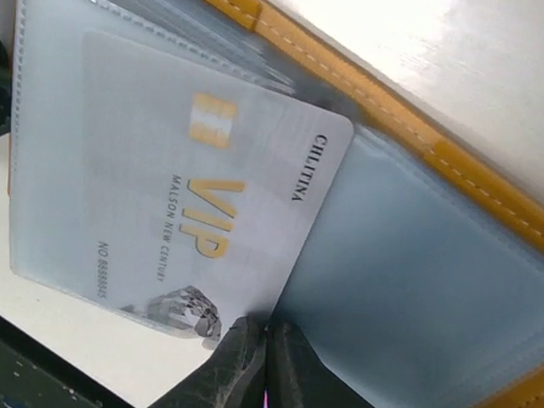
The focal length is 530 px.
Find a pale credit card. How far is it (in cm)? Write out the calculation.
Location: (216, 155)
Opposite edges: (84, 155), (303, 242)
Size in the image = √((303 − 84)² + (242 − 155)²) = 236 px
Real size ≈ 5.5 cm
Depth = focal length × real size / size in the image = 530 × 5.5 / 236 = 12.4 cm
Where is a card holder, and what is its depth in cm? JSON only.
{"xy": [460, 307], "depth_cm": 11.5}
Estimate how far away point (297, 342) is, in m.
0.119
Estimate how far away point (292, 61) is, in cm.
10.5
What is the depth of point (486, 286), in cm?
11.0
